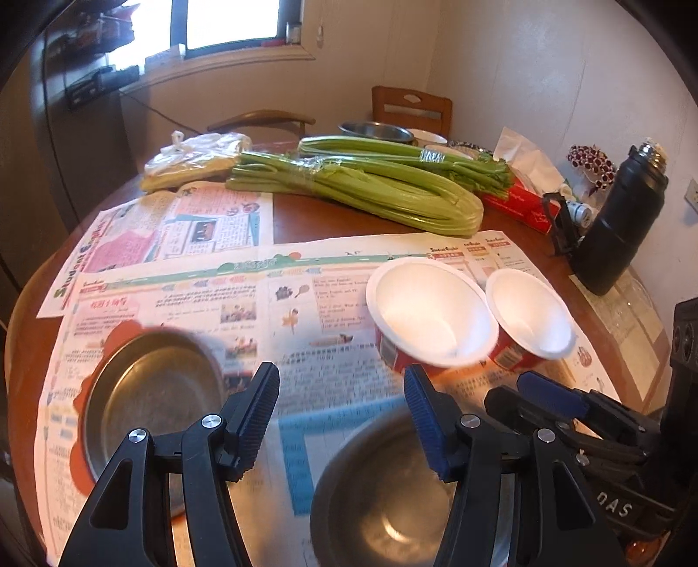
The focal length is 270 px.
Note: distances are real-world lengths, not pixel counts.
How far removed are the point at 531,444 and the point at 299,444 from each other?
150 millimetres

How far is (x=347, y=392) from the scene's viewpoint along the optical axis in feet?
0.648

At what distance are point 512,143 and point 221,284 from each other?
20.38 inches

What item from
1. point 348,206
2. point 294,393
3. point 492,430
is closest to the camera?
point 492,430

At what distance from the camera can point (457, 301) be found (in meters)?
0.224

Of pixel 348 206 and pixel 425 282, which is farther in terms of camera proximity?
pixel 348 206

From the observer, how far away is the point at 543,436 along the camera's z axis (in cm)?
6.1

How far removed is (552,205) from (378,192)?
332 millimetres

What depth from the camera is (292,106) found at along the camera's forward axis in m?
1.019

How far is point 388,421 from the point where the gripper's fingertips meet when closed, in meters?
0.050

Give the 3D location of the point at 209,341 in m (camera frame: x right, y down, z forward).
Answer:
(-0.119, 0.037, 0.214)

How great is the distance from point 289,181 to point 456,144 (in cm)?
46.4

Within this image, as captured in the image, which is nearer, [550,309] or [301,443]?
[301,443]

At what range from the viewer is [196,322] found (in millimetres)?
225

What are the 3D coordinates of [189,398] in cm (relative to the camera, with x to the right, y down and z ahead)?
(-10.7, 6.9, 15.6)

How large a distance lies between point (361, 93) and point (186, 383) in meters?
1.409

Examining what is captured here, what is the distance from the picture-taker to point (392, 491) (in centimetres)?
14.8

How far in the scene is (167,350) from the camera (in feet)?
0.573

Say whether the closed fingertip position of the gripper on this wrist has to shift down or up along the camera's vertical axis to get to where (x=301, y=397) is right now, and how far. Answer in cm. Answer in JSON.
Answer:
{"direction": "down", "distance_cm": 4.0}

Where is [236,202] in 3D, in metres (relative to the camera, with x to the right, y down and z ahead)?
(-0.165, -0.147, 0.369)

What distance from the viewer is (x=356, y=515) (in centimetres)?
13.2

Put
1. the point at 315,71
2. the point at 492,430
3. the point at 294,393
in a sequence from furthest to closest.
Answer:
1. the point at 315,71
2. the point at 294,393
3. the point at 492,430

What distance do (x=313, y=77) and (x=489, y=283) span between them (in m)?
1.268

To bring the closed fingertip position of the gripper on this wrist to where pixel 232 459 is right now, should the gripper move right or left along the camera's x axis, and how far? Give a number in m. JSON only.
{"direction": "left", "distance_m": 0.033}

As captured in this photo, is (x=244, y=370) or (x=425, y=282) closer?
(x=244, y=370)

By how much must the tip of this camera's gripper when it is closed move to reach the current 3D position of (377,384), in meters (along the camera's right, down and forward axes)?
(0.026, 0.032, 0.073)

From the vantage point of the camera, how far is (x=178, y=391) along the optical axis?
0.159 meters
